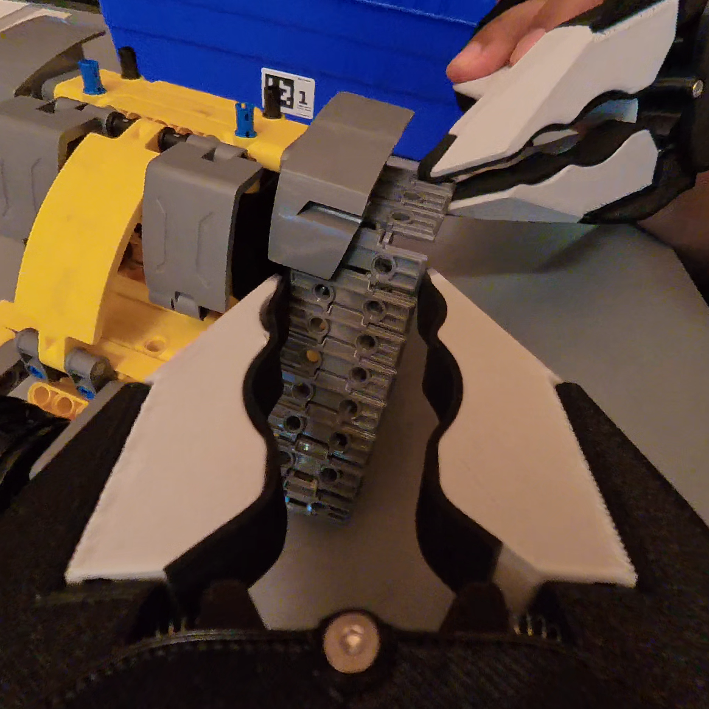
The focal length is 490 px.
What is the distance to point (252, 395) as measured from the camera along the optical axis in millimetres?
92

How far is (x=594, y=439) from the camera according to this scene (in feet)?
0.270

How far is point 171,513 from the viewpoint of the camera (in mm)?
71

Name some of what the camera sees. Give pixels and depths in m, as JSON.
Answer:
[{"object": "blue bin", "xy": [281, 1], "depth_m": 0.306}, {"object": "grey link track", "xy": [344, 367], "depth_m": 0.145}]

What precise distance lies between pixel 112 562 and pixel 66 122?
12.0cm

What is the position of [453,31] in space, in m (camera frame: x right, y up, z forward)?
(0.063, 0.205, 0.301)

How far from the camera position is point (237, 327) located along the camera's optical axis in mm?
109

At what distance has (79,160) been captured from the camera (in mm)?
125

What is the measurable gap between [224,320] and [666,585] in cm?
9.1

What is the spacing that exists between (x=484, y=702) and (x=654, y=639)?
0.023 metres

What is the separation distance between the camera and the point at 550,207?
16.4cm

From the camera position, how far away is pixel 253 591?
174 millimetres

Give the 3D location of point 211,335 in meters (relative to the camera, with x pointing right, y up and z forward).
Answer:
(-0.031, 0.004, 0.107)

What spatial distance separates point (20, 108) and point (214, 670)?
5.91 inches

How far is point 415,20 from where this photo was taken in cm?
29.9
